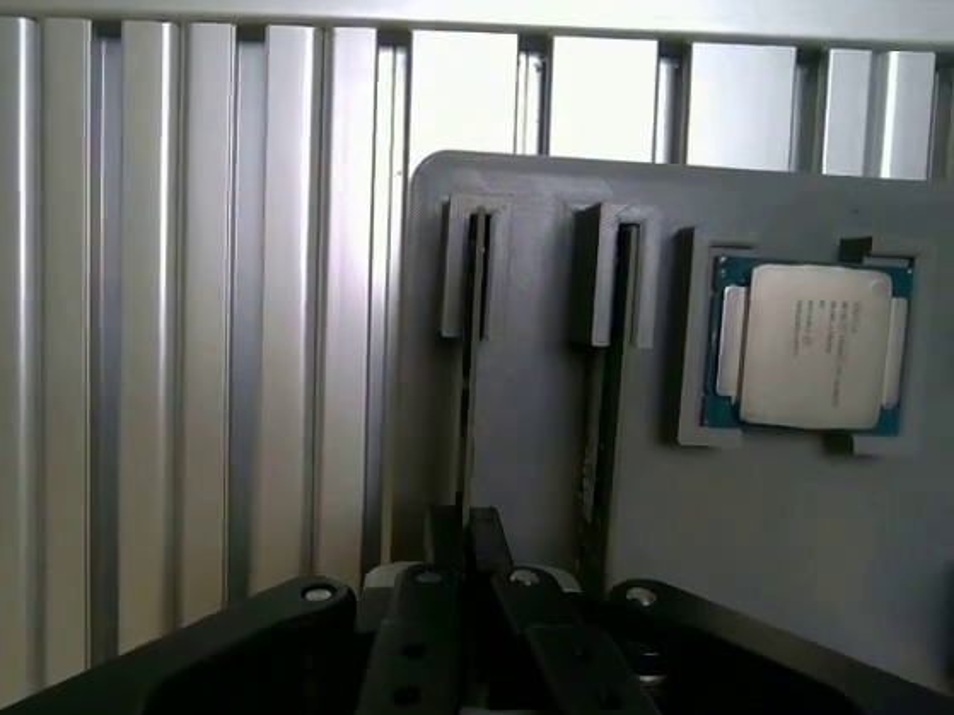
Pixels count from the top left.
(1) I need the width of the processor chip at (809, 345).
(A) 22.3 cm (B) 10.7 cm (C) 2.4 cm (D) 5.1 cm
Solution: (D) 5.1 cm
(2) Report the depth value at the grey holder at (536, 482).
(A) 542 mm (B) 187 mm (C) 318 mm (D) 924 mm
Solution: (B) 187 mm
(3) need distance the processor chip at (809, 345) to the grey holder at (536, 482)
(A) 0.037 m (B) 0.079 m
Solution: (B) 0.079 m
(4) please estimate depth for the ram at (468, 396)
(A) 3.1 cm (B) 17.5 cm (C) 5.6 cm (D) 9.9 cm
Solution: (B) 17.5 cm
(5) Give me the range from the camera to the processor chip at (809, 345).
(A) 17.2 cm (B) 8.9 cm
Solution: (A) 17.2 cm
